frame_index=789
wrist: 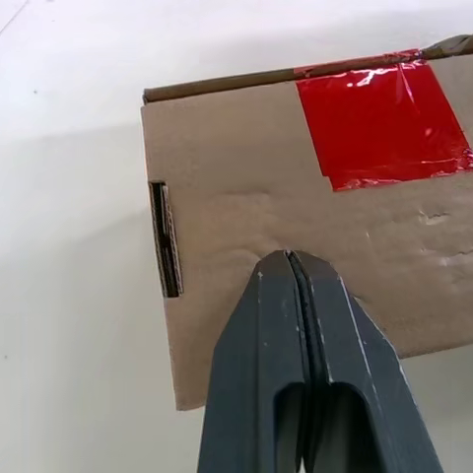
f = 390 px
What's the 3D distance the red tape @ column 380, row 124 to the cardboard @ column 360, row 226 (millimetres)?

35

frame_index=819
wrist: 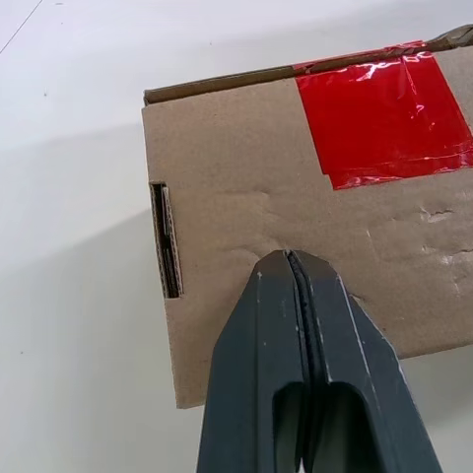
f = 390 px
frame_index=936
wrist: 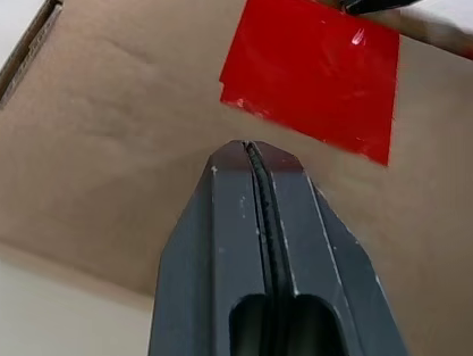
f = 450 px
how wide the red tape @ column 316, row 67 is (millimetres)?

44

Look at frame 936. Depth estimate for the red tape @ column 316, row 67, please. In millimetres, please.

115

